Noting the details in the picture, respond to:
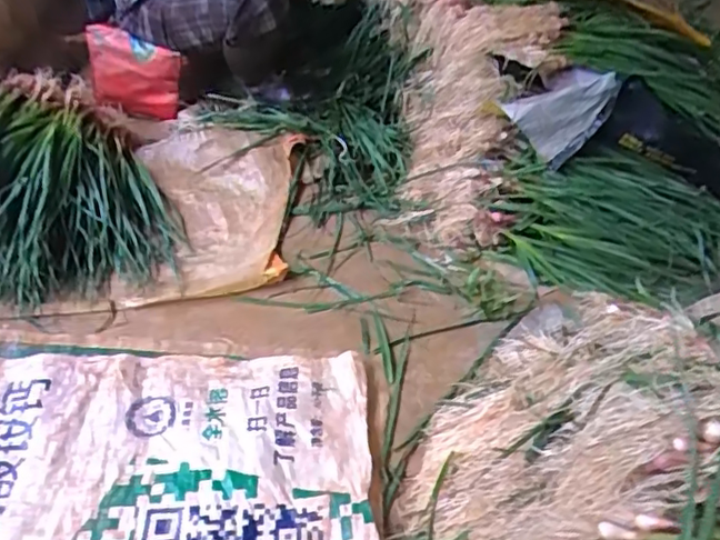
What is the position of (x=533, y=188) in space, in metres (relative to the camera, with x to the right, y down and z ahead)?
(0.315, -0.148, 1.184)

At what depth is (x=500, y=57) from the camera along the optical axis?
1112mm

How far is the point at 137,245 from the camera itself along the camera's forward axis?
1268mm

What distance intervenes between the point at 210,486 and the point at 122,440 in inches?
6.49

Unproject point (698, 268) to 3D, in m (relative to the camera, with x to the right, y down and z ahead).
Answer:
(0.615, -0.003, 1.191)

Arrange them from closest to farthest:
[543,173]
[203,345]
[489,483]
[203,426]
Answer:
1. [489,483]
2. [203,426]
3. [203,345]
4. [543,173]

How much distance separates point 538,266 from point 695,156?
1.180 ft

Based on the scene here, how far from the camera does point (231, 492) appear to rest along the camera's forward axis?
2.765 ft

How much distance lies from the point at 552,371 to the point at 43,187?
3.097 feet

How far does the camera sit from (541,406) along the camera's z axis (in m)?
0.73

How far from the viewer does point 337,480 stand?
0.86 m

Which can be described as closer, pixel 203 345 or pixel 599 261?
pixel 203 345

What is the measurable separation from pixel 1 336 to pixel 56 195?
0.29m

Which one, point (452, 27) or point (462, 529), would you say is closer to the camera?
point (462, 529)

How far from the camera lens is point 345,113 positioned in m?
1.38

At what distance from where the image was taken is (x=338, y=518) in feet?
2.71

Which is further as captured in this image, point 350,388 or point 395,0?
point 395,0

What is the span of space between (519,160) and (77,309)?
81.7 cm

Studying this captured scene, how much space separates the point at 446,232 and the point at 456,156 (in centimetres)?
14.9

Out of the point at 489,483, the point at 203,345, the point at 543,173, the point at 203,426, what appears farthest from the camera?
the point at 543,173

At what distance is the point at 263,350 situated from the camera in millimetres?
1084

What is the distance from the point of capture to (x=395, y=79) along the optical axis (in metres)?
1.34

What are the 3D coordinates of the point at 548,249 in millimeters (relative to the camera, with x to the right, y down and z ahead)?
(347, -38, 1206)
